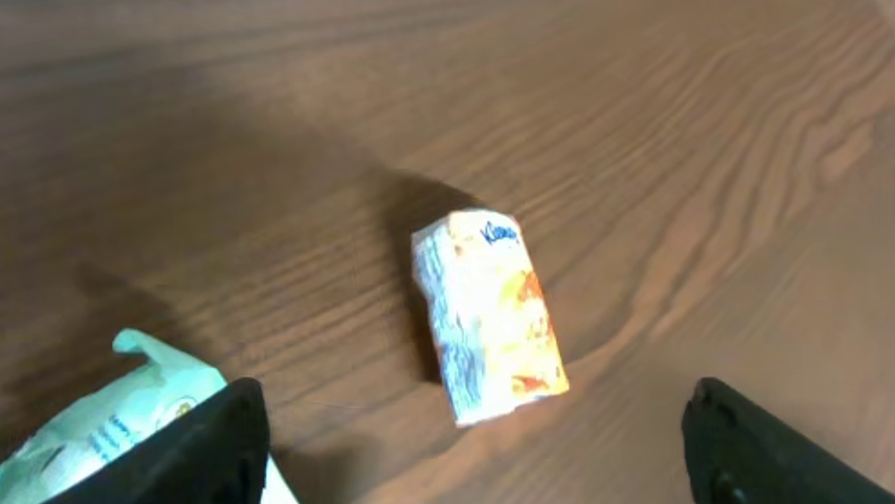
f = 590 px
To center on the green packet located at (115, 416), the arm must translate left.
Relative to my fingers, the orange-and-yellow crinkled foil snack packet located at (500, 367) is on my right.
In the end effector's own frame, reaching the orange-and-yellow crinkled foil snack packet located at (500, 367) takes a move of 0.011 metres right, 0.072 metres down and 0.093 metres forward.
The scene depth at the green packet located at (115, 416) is 0.150 metres.
